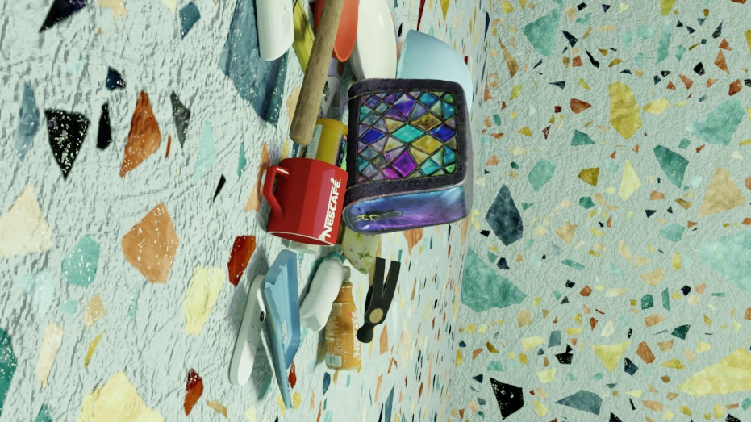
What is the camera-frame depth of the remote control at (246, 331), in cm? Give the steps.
Edge pixels: (264, 275), (236, 385)
Real size across the line of sight ≈ 13.9 cm
Apparent size = sqrt((264 - 236)^2 + (385 - 275)^2) = 114 px
Focal length ≈ 740 px
Depth = focal length * real size / apparent size = 740 * 13.9 / 114 = 90.2 cm
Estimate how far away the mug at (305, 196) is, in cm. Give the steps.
Edge pixels: (305, 157), (305, 243)
Real size across the line of sight ≈ 10.9 cm
Apparent size = 243 - 157 = 86 px
Depth = focal length * real size / apparent size = 740 * 10.9 / 86 = 93.8 cm
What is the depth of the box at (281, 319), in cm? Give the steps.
Edge pixels: (278, 254), (287, 408)
Real size across the line of sight ≈ 19.9 cm
Apparent size = sqrt((287 - 278)^2 + (408 - 254)^2) = 154 px
Depth = focal length * real size / apparent size = 740 * 19.9 / 154 = 95.6 cm
